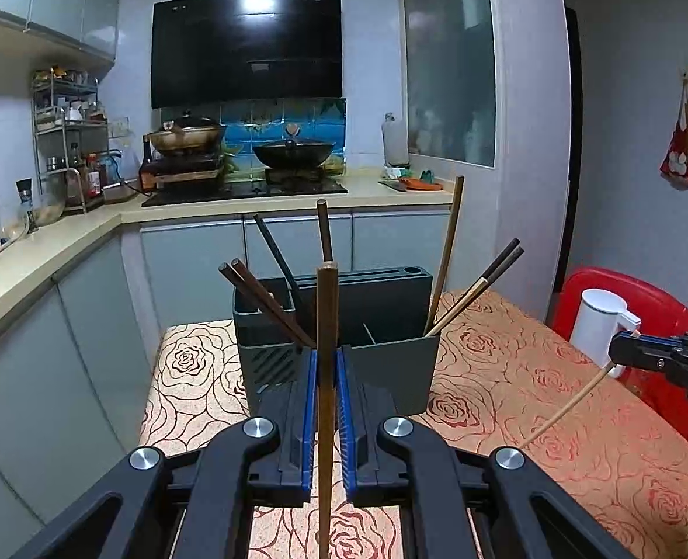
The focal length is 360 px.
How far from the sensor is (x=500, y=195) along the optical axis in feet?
3.260

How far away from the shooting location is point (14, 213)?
2.549 feet

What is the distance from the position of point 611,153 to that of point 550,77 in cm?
128.2

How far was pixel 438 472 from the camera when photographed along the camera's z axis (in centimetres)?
6.4

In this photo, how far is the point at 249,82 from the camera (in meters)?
1.339

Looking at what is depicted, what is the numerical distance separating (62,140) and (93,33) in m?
0.487

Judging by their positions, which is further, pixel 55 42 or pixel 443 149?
pixel 443 149

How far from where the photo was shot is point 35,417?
48.7 cm

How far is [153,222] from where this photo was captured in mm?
1067

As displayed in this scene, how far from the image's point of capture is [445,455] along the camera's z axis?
69mm

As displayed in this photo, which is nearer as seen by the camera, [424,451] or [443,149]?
[424,451]

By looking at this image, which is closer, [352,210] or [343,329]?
[343,329]

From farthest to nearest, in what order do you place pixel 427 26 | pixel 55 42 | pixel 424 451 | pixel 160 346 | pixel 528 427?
pixel 427 26, pixel 55 42, pixel 160 346, pixel 528 427, pixel 424 451

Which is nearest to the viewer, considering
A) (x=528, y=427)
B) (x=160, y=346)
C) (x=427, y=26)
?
(x=528, y=427)

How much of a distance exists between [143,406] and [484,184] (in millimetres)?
1424

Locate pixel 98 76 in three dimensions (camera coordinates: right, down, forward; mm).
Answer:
(-1144, -958, 1204)

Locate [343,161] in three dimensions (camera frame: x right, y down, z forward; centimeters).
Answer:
(0.0, -56.3, 166.3)

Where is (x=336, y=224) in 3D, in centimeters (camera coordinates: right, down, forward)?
(-2.6, -18.7, 120.6)

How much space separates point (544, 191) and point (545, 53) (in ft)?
1.504

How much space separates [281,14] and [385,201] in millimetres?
965

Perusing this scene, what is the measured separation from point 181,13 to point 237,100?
51.0 cm

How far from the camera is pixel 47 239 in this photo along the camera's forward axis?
0.760m

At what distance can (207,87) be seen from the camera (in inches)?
51.30
